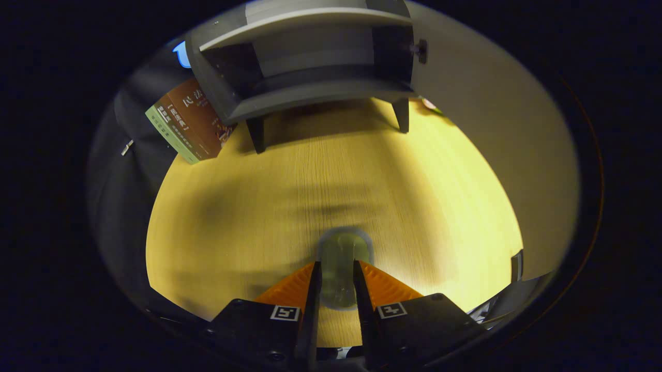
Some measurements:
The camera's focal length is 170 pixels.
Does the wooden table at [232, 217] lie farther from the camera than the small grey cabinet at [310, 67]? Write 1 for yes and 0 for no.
0
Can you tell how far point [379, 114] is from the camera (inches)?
About 14 inches.
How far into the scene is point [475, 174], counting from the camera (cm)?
The camera is 24 centimetres from point [475, 174].
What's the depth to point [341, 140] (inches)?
Estimated at 12 inches.
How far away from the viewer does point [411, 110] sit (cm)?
Estimated at 35 centimetres.
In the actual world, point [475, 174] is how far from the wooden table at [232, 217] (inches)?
approx 18 inches
